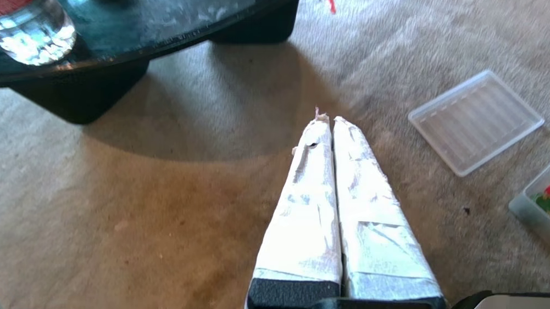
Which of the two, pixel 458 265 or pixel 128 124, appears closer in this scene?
pixel 458 265

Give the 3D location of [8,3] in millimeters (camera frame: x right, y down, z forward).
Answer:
(-213, -121, 294)

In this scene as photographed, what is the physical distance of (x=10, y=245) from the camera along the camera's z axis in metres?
0.73

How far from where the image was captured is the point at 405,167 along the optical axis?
2.477 ft

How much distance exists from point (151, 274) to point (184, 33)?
19.36 inches

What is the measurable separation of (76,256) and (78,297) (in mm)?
78

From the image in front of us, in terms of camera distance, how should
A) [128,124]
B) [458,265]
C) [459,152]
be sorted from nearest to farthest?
[458,265]
[459,152]
[128,124]

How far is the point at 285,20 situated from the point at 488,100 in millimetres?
523

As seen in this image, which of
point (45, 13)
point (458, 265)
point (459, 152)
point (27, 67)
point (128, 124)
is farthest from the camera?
point (128, 124)

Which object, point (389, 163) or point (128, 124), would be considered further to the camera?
point (128, 124)

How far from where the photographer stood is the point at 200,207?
2.421 feet

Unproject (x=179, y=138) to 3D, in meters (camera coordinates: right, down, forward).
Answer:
(-0.214, -0.037, 0.814)

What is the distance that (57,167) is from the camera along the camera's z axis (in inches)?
31.40

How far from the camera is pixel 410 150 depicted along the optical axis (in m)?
0.77

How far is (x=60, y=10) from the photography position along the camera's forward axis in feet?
1.12

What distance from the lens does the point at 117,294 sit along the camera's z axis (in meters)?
0.67

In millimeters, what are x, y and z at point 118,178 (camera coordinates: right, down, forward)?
(-332, 50, 777)

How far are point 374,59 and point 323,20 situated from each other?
0.612 feet

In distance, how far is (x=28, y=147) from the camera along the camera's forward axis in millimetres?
823

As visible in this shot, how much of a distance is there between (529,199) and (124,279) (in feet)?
2.53

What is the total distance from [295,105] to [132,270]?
48.6 centimetres

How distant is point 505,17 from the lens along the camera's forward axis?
3.087ft

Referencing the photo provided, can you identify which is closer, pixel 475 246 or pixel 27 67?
pixel 27 67
